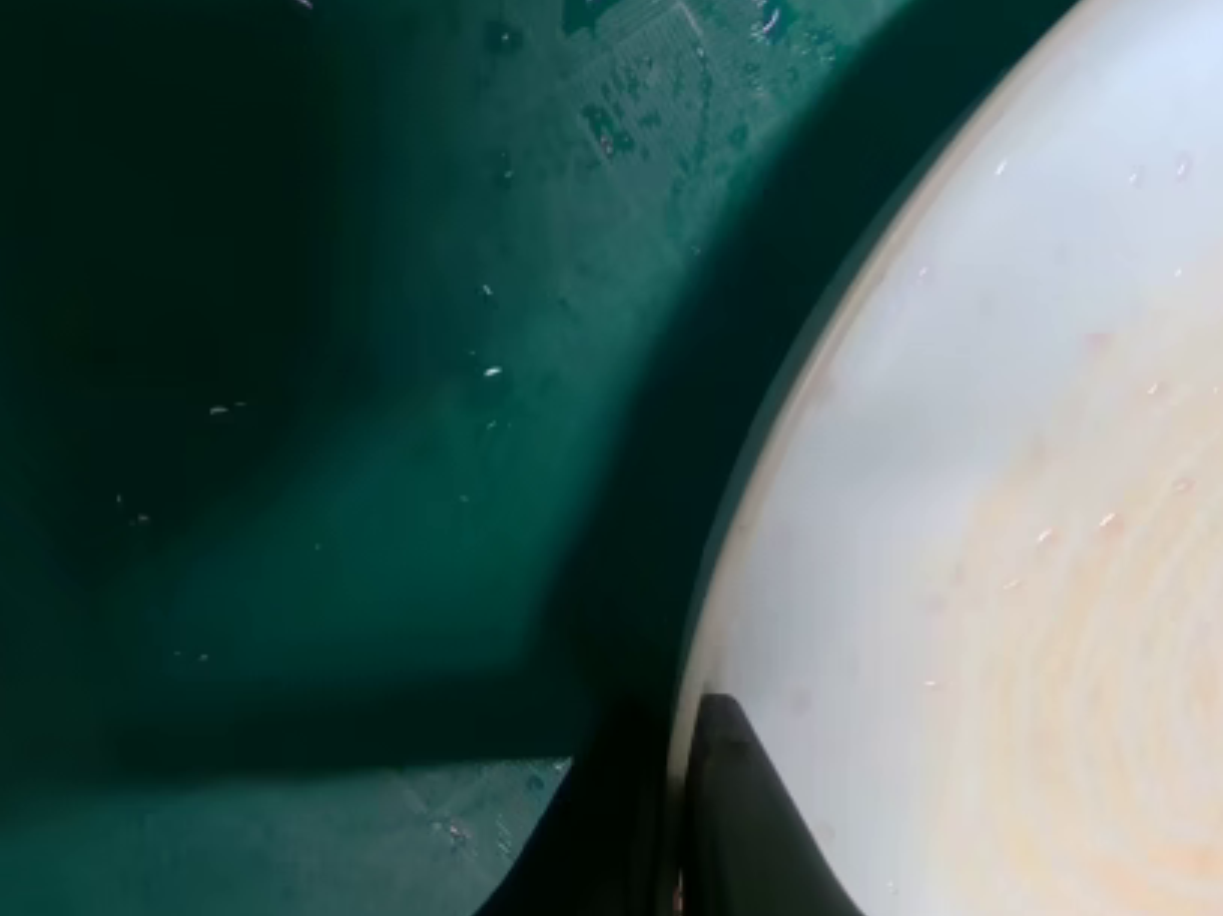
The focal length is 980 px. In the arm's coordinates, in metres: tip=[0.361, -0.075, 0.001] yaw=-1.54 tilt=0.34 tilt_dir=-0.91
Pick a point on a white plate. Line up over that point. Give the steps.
White plate: pixel (1143, 635)
Where the gripper would land: (648, 714)
Offset right in the picture ≈ 0.060 m
Offset up in the picture ≈ 0.001 m
Picture right, in the arm's axes = (cos(yaw), sin(yaw)) = (cos(-1.54), sin(-1.54)) = (0.031, -1.000)
Picture up, in the arm's axes = (-sin(yaw), cos(yaw)) = (1.000, 0.031)
Move = offset right × picture right + offset up × picture up = 0.060 × (0.031, -1.000) + 0.001 × (1.000, 0.031) = (0.003, -0.060) m
Goal = tip + move = (0.361, -0.075) + (0.003, -0.060) = (0.364, -0.135) m
Length of the move = √(0.003² + (-0.060)²) = 0.060 m
Lined up already (within 0.02 m)? 0.060 ≥ 0.02, so no
